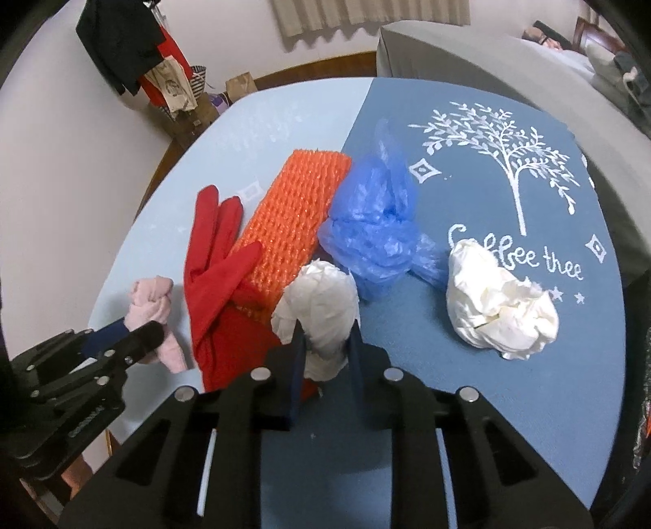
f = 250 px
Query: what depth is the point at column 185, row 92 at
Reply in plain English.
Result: It's roughly 0.904 m from the lens.
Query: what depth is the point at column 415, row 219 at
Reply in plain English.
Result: It's roughly 0.177 m from the lens.
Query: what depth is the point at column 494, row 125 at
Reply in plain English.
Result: It's roughly 0.215 m from the lens.
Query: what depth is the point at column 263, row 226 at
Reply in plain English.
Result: It's roughly 0.177 m from the lens.
